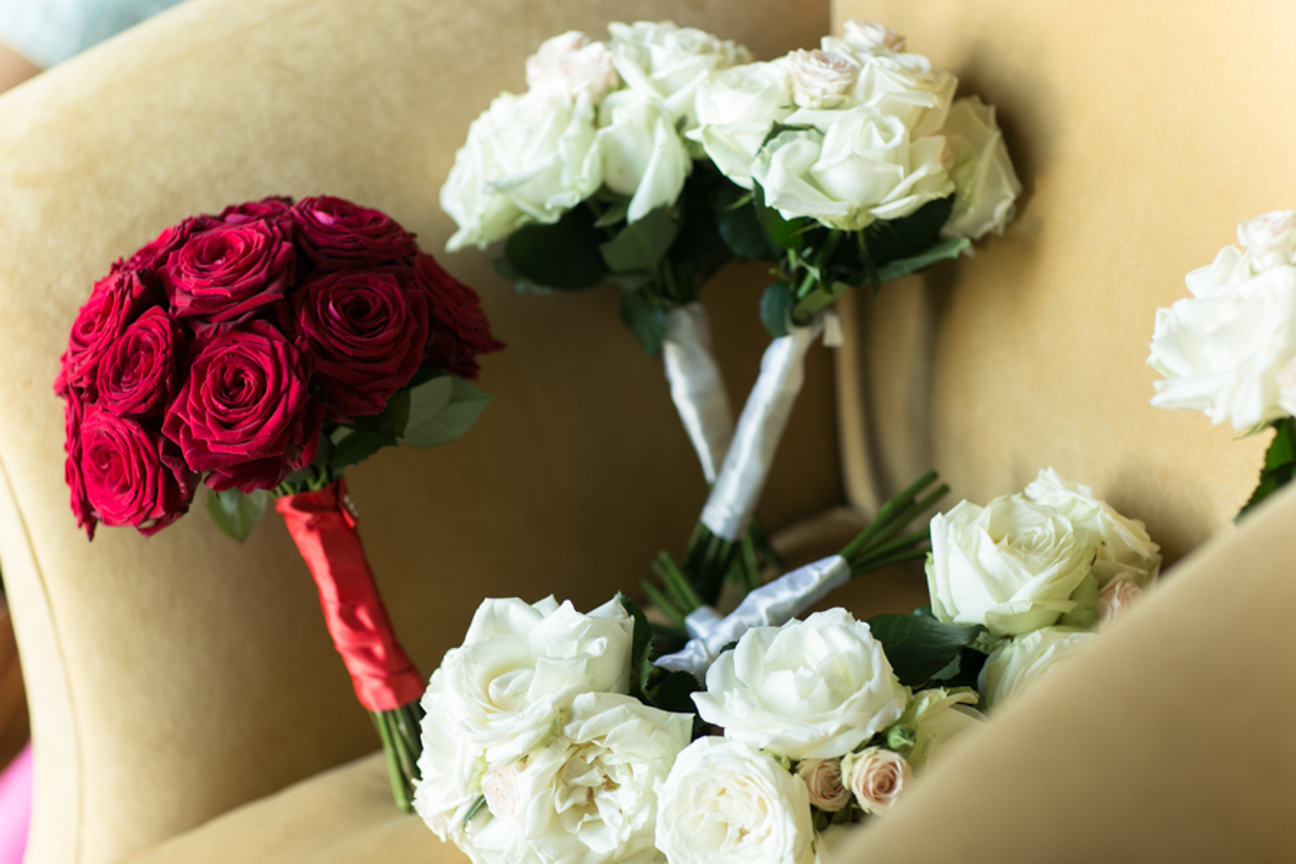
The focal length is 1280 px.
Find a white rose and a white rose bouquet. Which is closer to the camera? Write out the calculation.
White rose: pixel (815, 680), depth ≈ 48.2 cm
White rose bouquet: pixel (834, 212), depth ≈ 59.2 cm
Comparison: 48.2 < 59.2
Answer: white rose
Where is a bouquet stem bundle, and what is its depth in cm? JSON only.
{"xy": [359, 627], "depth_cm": 64.2}
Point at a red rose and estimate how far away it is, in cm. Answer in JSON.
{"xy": [245, 409], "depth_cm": 52.4}
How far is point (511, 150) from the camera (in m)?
0.66
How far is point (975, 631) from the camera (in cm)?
55.7
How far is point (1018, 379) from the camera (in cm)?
68.0
